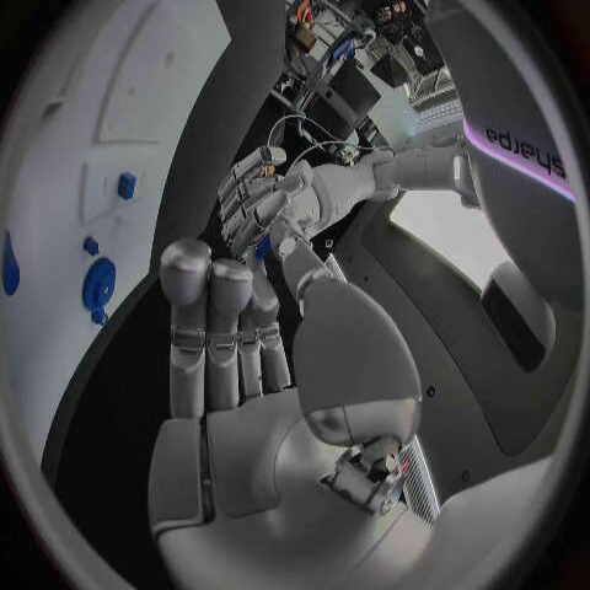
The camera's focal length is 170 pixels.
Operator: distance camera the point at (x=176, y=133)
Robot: about 16.5 centimetres
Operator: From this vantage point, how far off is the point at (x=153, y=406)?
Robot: about 41.6 centimetres
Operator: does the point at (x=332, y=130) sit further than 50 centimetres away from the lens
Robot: yes
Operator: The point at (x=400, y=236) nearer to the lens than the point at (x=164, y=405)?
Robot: no
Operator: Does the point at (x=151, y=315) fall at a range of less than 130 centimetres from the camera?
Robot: yes
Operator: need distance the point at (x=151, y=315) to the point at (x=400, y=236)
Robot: about 250.0 centimetres
